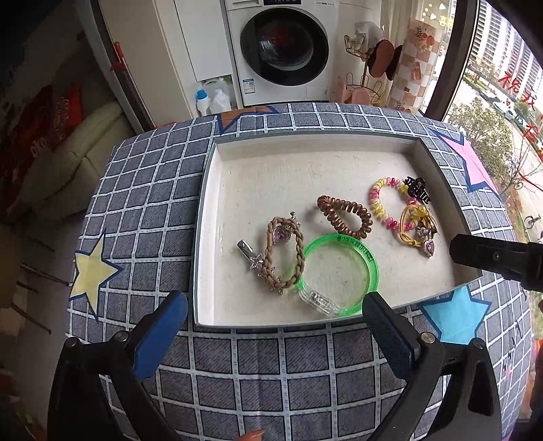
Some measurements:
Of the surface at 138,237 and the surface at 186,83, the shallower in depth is the surface at 138,237.
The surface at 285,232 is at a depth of 21 cm.
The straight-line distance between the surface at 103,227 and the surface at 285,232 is 27 cm.
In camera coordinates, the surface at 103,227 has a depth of 24 cm.
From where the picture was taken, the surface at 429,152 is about 21 cm away.
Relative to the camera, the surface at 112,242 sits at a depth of 23 cm.
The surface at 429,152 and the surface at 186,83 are 115 cm apart.
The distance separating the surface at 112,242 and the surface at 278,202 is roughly 23 cm.
